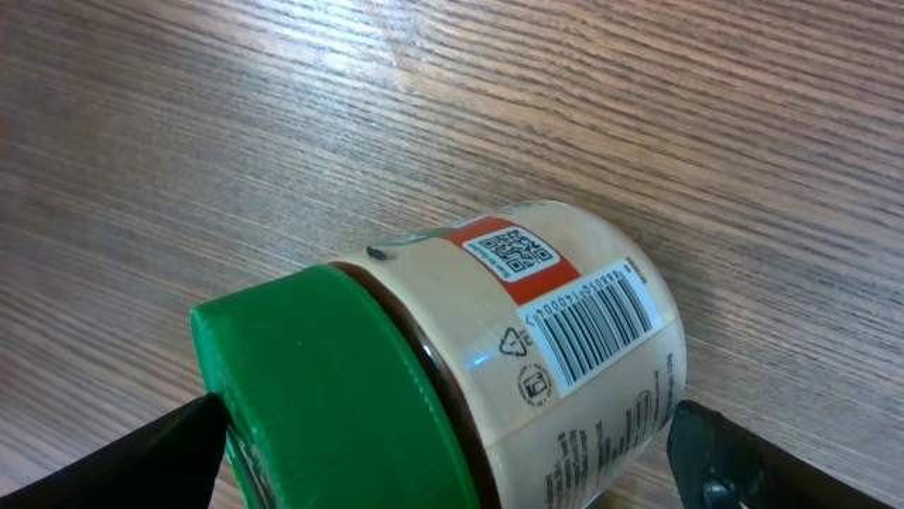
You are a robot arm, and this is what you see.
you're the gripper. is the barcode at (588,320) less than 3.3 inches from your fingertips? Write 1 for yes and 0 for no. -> 1
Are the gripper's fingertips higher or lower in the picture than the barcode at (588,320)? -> lower
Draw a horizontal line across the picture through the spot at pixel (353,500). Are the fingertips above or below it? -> above
